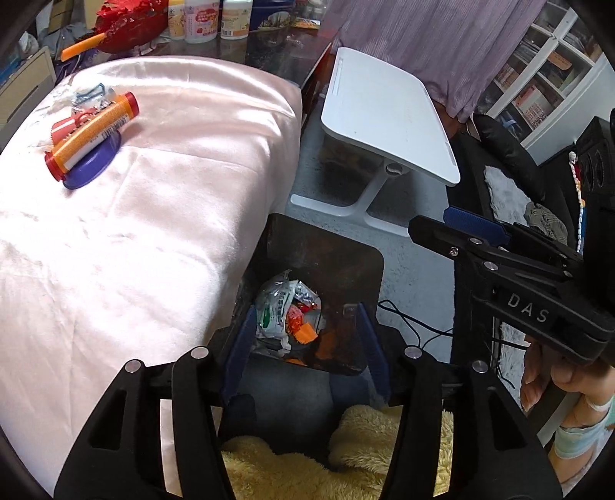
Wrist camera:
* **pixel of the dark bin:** (346, 246)
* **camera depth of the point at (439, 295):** 24.6 in
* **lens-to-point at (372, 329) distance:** 3.7 in
